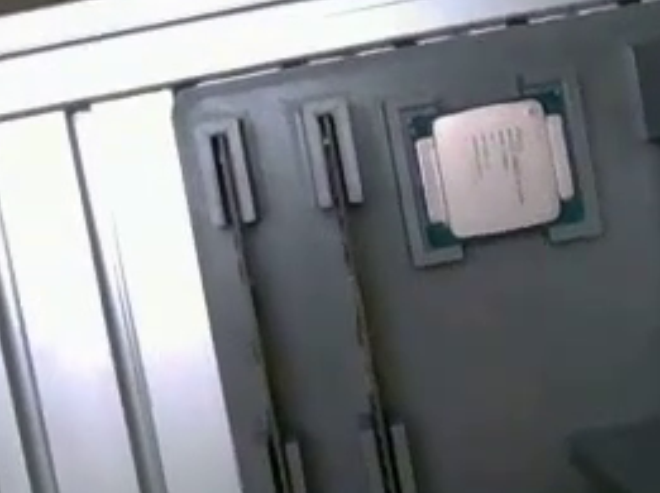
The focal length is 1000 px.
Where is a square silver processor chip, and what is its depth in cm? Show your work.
Position in the image: (496, 163)
Endpoints: (423, 181), (570, 156)
Apparent size = √((570 − 423)² + (181 − 156)²) = 149 px
Physical size ≈ 4.9 cm
Depth = focal length × physical size / apparent size = 1000 × 4.9 / 149 = 32.9 cm
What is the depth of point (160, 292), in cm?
35.7
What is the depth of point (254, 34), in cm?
35.3
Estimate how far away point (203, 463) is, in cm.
36.0
